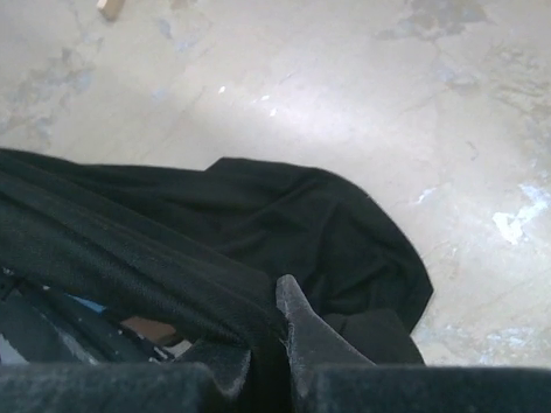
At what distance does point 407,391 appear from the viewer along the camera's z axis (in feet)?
0.107

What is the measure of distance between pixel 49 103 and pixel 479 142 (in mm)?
518

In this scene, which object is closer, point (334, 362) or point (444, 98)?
point (334, 362)

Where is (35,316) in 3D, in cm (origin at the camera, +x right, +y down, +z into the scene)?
(-26.7, 12.3, 50.0)

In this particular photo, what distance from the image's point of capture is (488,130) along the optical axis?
1.509 ft

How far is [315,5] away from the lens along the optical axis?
1.805 ft

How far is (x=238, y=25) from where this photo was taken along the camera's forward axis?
0.566 meters

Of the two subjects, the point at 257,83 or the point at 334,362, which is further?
the point at 257,83

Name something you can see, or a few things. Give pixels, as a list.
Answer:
- shirt (189, 232)

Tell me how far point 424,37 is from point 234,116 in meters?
0.225

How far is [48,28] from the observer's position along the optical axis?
25.12 inches

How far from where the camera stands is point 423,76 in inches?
19.41

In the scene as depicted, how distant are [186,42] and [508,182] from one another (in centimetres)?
40.2

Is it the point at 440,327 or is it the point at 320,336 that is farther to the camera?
the point at 440,327

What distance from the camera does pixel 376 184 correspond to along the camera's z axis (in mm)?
468

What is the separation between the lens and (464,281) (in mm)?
421

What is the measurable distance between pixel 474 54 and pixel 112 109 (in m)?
0.419

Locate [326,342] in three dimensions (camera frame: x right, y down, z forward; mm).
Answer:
(10, 27, 89)
